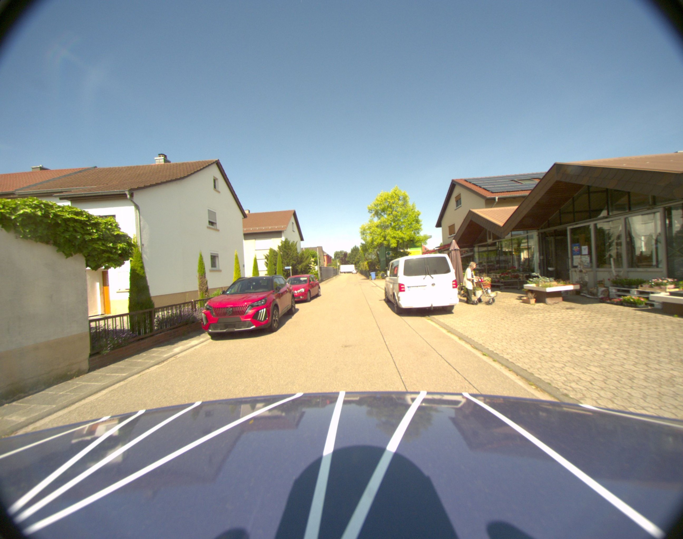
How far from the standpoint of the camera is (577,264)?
9.03 m

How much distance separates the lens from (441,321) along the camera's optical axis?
7210 mm

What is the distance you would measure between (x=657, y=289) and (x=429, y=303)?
5663 millimetres

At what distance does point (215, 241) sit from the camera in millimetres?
15388

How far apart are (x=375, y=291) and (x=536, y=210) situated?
38.6ft

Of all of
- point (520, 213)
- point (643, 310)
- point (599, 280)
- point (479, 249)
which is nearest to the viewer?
point (643, 310)

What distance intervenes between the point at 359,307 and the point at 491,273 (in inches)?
352

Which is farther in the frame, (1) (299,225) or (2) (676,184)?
(1) (299,225)

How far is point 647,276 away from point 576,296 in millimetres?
1848

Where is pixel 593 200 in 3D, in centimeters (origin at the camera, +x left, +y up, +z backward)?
(-966, 276, -923)

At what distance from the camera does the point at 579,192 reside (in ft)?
28.4

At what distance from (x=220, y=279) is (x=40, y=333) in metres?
12.8

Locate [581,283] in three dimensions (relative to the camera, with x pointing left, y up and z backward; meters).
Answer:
(-8.51, -0.39, -8.56)

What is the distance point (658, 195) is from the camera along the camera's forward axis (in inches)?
209

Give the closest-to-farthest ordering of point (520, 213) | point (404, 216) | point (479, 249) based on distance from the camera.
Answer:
point (520, 213), point (479, 249), point (404, 216)

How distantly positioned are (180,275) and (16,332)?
962cm

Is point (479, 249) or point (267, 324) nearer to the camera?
point (267, 324)

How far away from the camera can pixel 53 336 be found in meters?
3.71

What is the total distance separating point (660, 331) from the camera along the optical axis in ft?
16.8

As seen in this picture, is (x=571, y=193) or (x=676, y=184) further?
(x=571, y=193)

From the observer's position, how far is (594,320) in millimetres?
6138

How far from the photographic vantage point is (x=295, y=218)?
37116 mm

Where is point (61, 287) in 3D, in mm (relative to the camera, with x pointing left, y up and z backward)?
(4508, -241, -3837)
